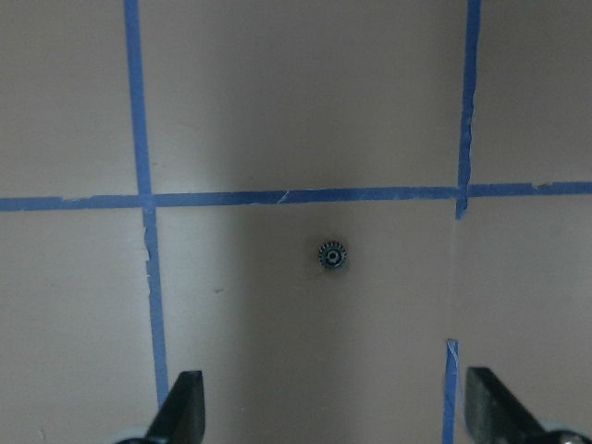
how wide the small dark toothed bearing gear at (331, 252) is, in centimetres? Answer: 2.1
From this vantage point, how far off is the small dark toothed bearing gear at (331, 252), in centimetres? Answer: 33.4
